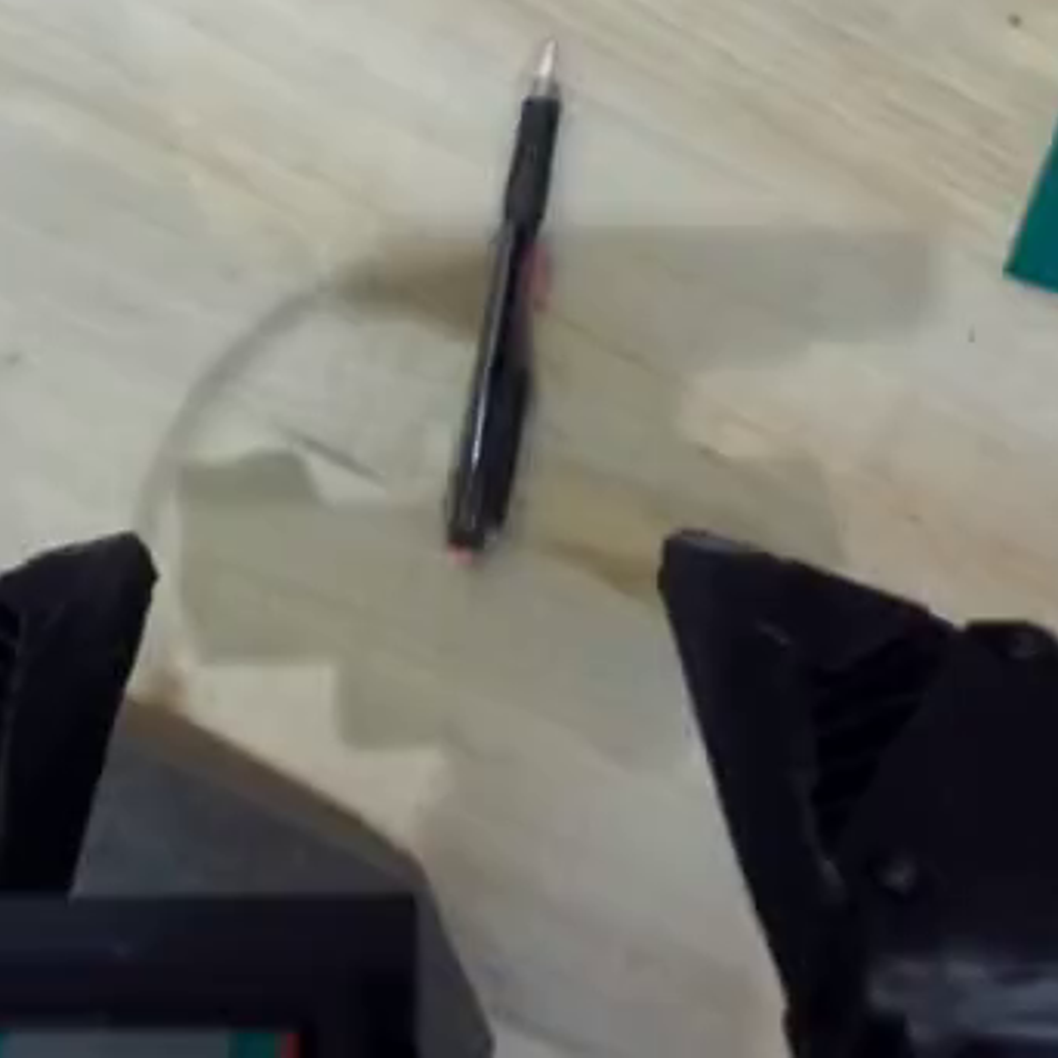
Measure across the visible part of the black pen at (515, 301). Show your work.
Actual size ≈ 13.8 cm
Opposite edges: (469, 558), (556, 78)
Size in the image = sqrt((556 - 469)^2 + (558 - 78)^2) = 488 px
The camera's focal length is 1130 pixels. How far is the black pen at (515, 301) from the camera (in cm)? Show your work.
Depth = focal length * actual size / size in the image = 1130 * 13.8 / 488 = 32.0 cm
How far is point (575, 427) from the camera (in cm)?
32.9
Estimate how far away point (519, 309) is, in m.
0.32
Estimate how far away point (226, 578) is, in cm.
33.4
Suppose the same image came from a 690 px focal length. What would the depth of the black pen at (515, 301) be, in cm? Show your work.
Depth = focal length * actual size / size in the image = 690 * 13.8 / 488 = 19.5 cm
